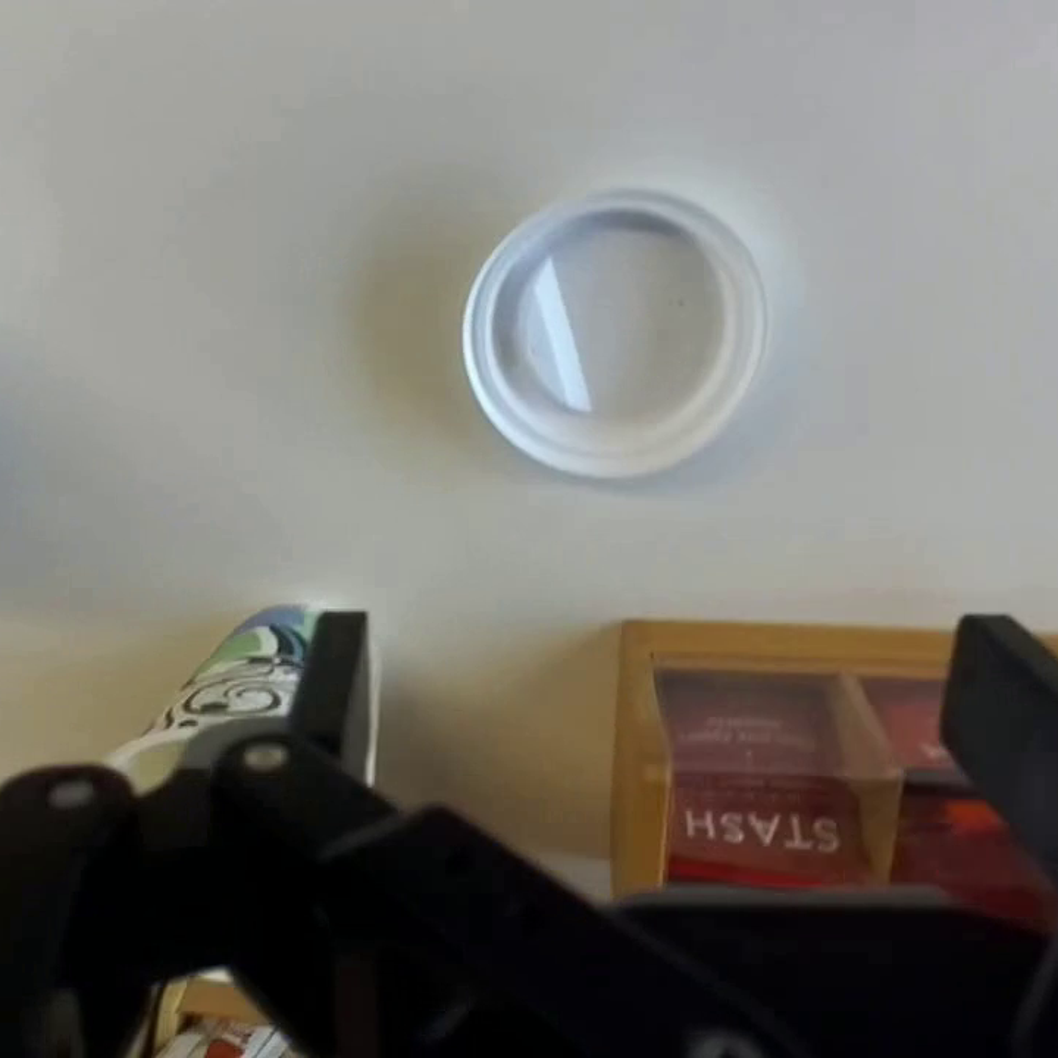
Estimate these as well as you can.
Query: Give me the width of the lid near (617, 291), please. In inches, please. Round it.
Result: approximately 4in
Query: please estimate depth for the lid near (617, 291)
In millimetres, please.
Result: approximately 350mm
